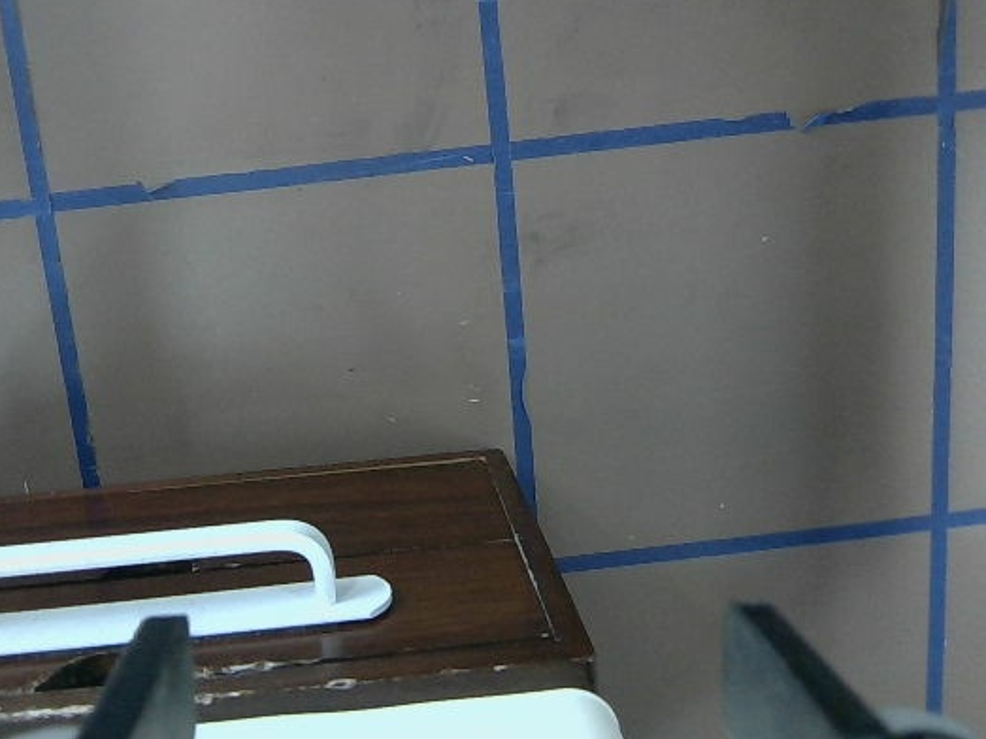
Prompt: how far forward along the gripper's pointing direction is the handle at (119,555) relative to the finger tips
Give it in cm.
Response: about 16.1 cm

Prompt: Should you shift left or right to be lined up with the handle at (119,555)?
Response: left

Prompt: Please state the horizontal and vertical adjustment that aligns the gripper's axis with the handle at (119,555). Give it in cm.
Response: 11.2 cm left and 4.9 cm down

